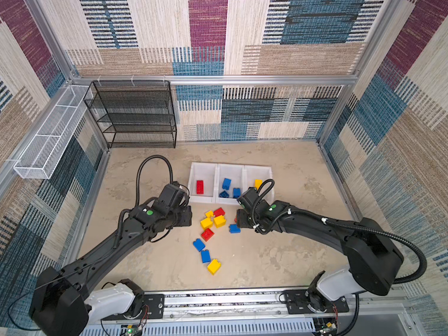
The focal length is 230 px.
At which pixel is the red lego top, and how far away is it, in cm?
(219, 212), 95.7 cm
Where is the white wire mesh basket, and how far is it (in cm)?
(40, 160), 71.2 cm
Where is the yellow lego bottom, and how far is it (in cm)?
(214, 266), 81.0 cm
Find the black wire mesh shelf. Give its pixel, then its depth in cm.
(127, 114), 111.3 cm
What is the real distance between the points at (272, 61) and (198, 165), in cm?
53.8
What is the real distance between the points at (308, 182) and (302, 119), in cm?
33.6
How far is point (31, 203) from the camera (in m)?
0.739
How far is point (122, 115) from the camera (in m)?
1.124
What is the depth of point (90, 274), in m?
0.432
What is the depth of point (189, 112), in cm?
112.3
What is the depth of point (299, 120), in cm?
116.9
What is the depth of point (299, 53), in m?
0.896
